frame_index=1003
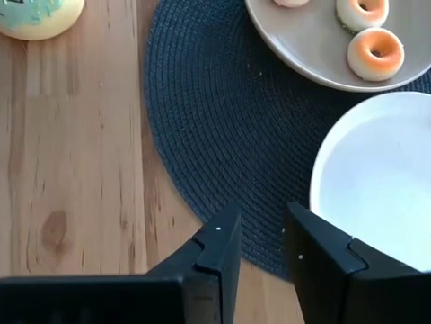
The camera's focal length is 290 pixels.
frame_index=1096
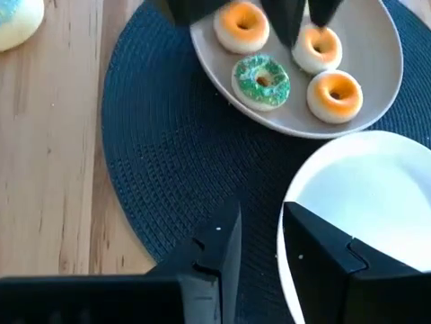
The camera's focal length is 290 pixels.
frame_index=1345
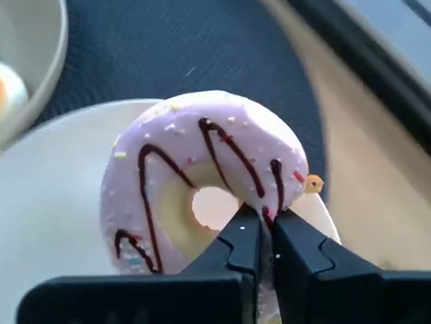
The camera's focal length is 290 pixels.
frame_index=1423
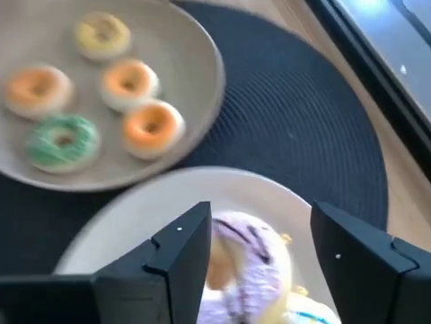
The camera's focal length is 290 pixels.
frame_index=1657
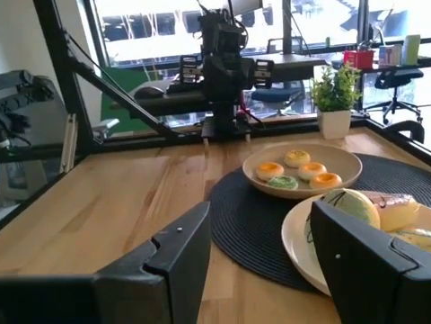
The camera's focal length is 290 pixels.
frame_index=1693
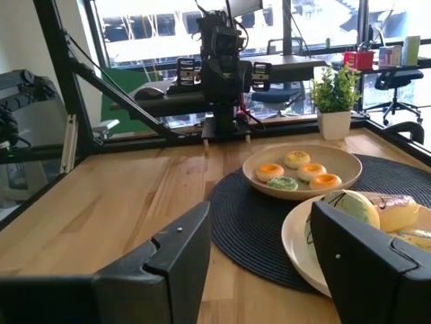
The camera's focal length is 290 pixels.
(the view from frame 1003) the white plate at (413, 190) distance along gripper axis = 5 inches
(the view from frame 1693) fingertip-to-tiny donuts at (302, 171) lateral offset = right 4 inches
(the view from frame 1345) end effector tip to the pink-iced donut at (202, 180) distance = 1 inch
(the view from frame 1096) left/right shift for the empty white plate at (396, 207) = right 5 inches
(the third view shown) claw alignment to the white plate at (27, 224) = left 5 inches and down 1 inch
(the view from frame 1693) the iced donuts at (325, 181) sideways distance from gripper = right 5 inches
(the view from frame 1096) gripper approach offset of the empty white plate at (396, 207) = 5 inches
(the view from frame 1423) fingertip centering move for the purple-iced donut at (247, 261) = left 0 inches and down 2 inches
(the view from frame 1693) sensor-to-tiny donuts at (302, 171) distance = 20 inches
